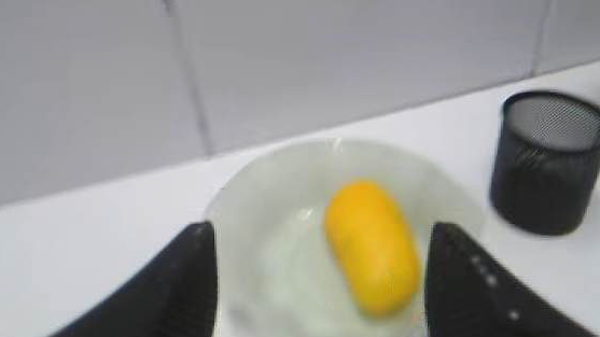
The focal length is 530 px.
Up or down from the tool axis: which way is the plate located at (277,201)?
down
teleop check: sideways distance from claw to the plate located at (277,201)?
3.2 centimetres left
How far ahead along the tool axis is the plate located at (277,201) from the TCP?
30.4 centimetres
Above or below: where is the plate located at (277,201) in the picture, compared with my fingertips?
above
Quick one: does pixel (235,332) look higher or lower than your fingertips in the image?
lower
